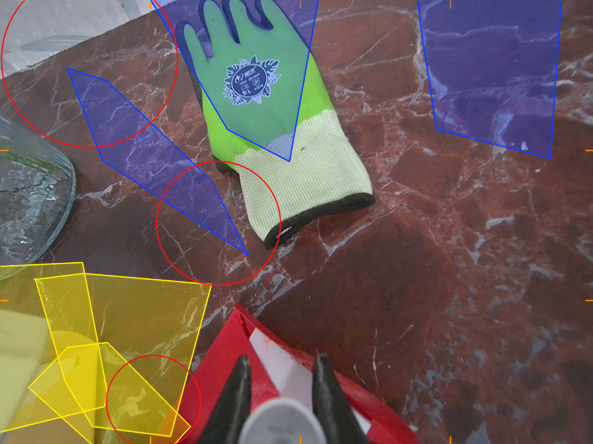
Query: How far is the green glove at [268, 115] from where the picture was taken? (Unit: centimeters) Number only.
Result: 18.7
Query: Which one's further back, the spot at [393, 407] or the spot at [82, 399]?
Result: spot at [82, 399]
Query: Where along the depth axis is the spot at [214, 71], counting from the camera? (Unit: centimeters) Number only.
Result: 20.1
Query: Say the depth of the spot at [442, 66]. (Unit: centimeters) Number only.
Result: 18.8
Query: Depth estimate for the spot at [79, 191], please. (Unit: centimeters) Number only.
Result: 21.2
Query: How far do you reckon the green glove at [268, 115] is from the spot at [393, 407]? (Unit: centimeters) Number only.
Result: 18.5
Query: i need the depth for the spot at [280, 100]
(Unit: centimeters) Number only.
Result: 18.8
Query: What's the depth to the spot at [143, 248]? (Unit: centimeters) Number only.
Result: 18.1
